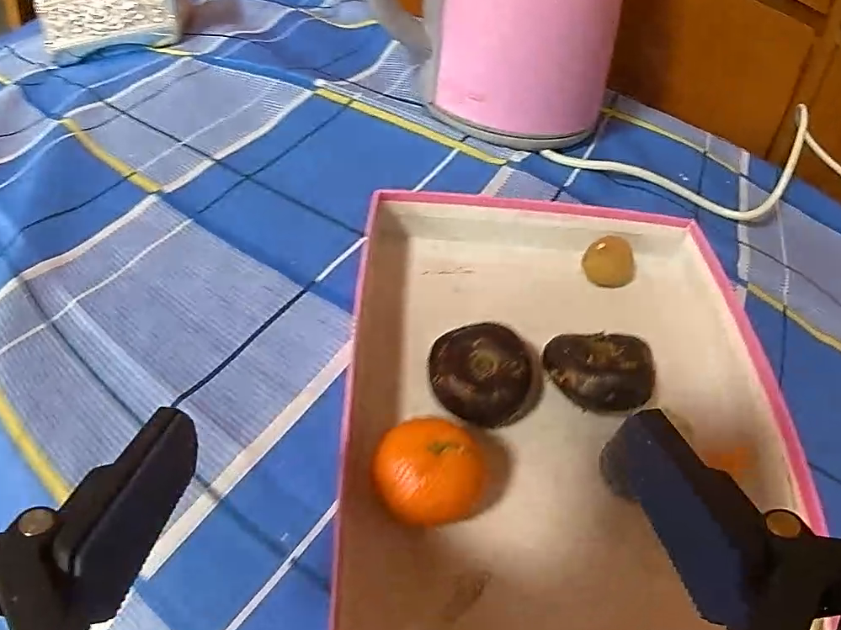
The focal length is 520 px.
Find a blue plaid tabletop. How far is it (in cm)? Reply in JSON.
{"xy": [143, 263], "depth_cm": 26.0}
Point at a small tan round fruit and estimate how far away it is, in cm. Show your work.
Position in the image: (608, 261)
Edge pixels: (604, 235), (611, 289)
Span in pixels = sqrt((611 - 604)^2 + (289 - 235)^2) = 54 px
Real span ≈ 2.9 cm
Depth = focal length * real span / span in pixels = 520 * 2.9 / 54 = 27.9 cm
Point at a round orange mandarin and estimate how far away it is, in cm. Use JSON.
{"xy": [429, 471], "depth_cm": 15.5}
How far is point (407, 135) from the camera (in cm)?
36.3
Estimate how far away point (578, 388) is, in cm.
19.3
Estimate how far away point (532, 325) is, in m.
0.247
